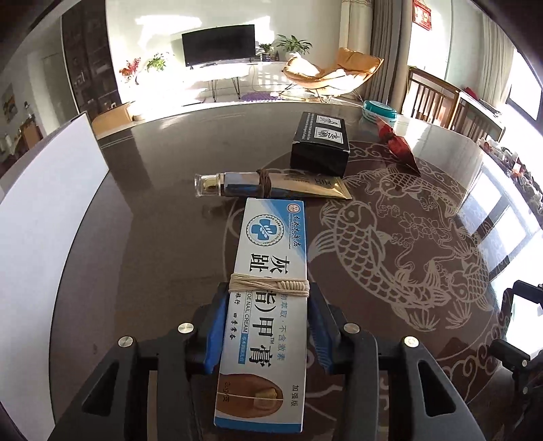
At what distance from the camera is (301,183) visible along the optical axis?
0.594 ft

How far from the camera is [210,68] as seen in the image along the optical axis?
1.796 meters

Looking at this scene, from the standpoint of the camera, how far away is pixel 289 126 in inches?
11.38

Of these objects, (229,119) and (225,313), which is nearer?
(225,313)

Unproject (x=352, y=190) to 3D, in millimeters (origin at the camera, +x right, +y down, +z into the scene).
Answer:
(87, -45, 195)

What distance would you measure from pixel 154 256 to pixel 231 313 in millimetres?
90

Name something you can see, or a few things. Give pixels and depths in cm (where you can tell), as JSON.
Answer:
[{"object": "gold tube", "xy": [275, 184], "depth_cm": 17.3}, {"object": "black box", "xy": [321, 144], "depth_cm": 18.7}, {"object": "white container", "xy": [44, 204]}]

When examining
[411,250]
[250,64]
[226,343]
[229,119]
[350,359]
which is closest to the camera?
[350,359]

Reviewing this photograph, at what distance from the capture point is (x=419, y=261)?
0.142 m

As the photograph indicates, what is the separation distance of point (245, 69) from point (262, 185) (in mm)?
2561

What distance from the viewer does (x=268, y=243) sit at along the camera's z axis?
0.123m

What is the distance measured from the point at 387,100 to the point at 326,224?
8.666ft

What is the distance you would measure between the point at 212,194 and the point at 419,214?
20.7 centimetres

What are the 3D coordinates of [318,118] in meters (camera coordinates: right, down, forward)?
(0.066, -0.148, 0.230)

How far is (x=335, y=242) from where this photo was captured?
15.6cm

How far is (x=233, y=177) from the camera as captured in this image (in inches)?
6.56

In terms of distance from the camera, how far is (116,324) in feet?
0.367

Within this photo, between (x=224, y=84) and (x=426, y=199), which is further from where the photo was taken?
(x=224, y=84)
